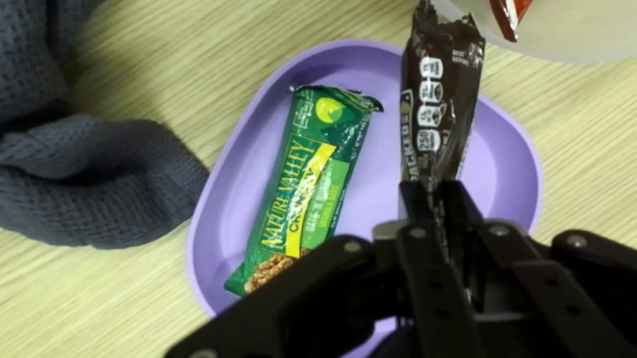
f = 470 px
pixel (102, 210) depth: 23.9 centimetres
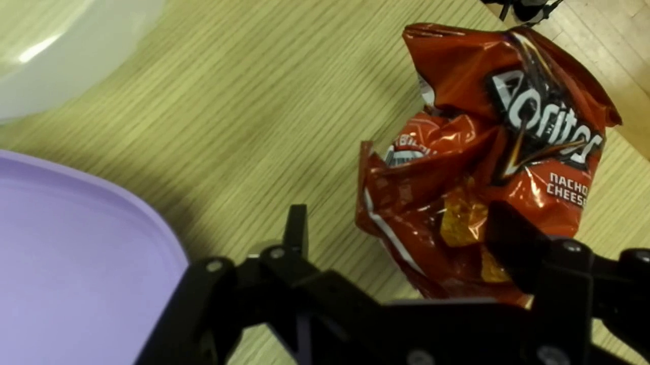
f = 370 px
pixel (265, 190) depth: 20.6 centimetres
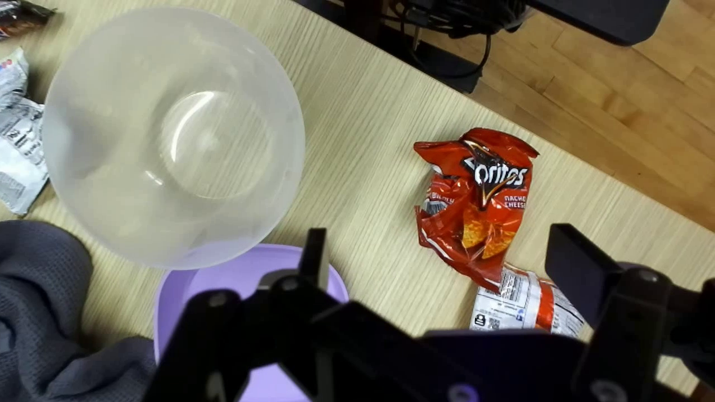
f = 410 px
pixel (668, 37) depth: 108.9 centimetres
